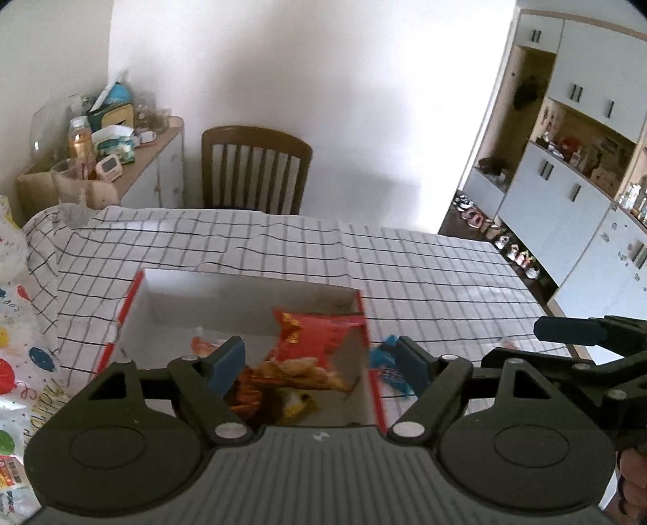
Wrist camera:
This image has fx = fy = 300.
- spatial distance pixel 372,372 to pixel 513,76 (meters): 3.332
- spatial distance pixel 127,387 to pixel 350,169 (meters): 1.292
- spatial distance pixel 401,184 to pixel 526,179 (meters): 1.630
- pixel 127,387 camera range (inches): 2.7
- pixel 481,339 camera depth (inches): 19.1
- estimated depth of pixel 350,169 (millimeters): 1260
